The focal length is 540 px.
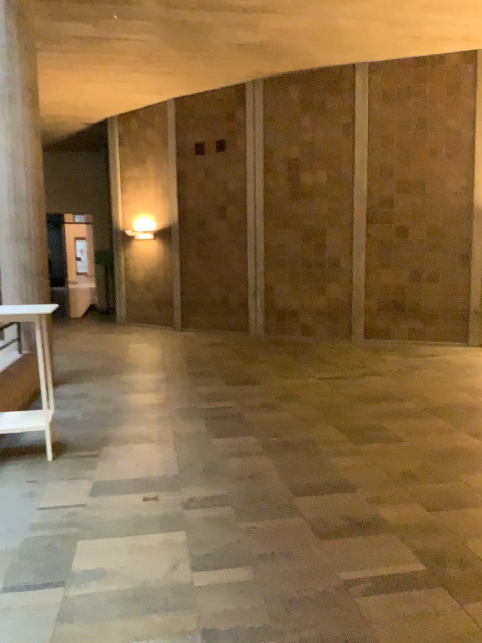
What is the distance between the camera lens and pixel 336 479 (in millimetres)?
3729

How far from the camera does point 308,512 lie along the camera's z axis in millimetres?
3268

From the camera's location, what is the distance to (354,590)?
2508 millimetres

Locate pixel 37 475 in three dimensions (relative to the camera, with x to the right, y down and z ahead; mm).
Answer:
(-1453, 1151, 3854)

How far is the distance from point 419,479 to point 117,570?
212cm

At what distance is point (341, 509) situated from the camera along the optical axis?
129 inches

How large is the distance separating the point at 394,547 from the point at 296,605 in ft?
2.39

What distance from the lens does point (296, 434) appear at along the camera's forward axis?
4.66 metres

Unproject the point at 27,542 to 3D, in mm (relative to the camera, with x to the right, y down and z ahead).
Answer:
(-1174, 1260, 2965)

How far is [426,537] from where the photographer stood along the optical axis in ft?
9.67

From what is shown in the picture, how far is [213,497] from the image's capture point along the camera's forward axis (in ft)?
11.4

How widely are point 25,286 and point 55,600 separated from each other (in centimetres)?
258

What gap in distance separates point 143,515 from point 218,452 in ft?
3.60

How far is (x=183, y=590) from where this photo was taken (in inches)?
99.4

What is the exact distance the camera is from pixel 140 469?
392 cm

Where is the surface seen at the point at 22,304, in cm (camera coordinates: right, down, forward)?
(-176, -8, 433)
